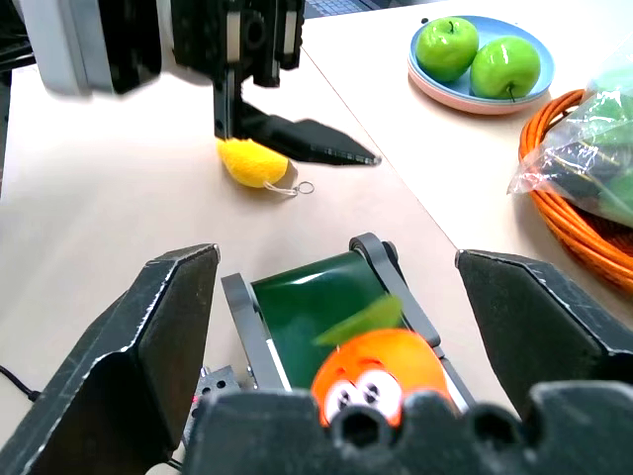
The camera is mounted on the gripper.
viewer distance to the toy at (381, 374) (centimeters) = 18.6
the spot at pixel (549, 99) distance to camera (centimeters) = 48.5
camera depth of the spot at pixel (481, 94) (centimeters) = 46.1
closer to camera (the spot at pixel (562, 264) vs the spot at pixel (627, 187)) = spot at pixel (627, 187)
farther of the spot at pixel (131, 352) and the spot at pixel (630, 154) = spot at pixel (630, 154)
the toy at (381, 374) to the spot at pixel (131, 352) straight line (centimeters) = 15.0
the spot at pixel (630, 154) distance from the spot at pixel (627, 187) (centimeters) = 2.5
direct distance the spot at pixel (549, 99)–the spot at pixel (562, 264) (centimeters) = 25.7
